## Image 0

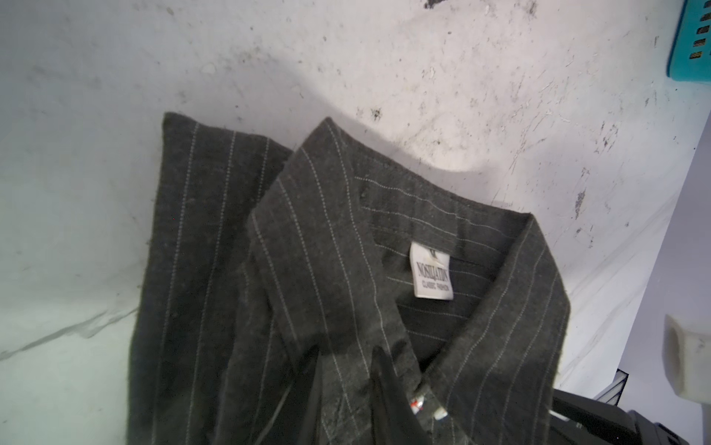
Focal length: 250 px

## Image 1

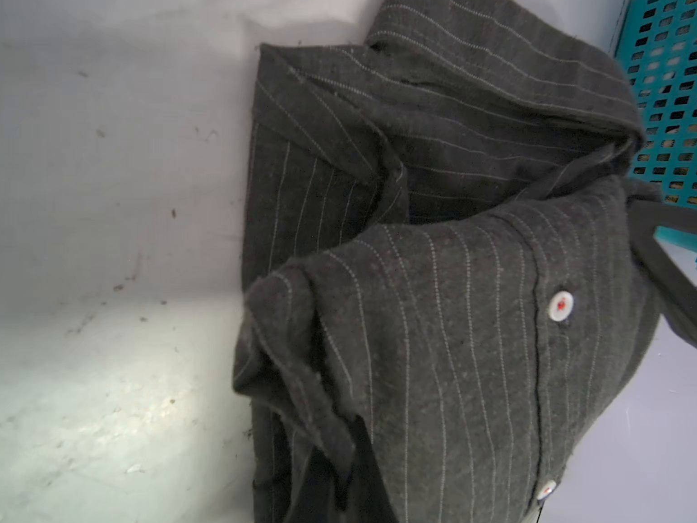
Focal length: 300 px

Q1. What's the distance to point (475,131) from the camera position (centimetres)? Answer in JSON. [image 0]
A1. {"result_cm": 16.7}

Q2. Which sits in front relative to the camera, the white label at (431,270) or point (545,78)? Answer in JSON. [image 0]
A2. {"result": "white label at (431,270)"}

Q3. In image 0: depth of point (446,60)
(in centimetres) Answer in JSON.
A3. {"result_cm": 14.4}

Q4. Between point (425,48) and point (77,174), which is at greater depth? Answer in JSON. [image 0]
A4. {"result": "point (425,48)"}

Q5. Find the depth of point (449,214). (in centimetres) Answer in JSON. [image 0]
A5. {"result_cm": 16.3}

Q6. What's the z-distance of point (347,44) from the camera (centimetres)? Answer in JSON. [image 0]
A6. {"result_cm": 11.6}

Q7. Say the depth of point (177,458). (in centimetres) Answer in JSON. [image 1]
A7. {"result_cm": 11.7}

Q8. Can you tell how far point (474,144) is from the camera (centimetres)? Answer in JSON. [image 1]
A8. {"result_cm": 15.3}

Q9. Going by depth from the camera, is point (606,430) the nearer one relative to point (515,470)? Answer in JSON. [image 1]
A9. {"result": false}

